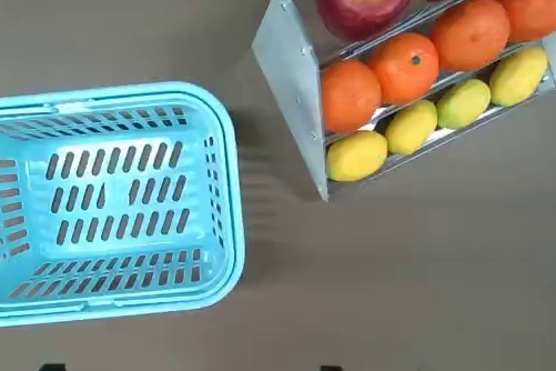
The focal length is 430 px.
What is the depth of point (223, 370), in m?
0.663
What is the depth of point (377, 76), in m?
0.453
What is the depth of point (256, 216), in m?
0.624
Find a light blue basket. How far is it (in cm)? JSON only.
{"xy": [77, 204], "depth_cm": 61.5}
